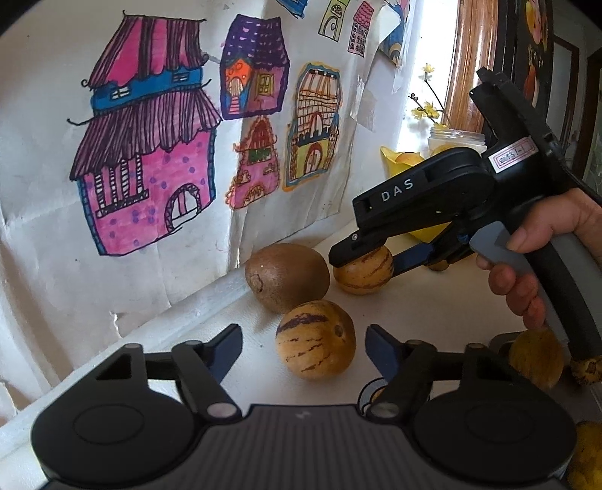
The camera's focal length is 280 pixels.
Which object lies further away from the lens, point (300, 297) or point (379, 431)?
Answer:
point (300, 297)
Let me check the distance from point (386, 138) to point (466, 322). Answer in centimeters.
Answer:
28.0 cm
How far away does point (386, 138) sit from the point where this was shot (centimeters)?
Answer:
37.3 cm
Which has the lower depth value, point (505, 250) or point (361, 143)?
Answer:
point (505, 250)
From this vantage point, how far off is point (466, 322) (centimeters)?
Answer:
23.0 cm
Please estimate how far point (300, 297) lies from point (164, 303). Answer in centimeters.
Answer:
9.2 cm
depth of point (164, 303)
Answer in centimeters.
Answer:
14.1 cm
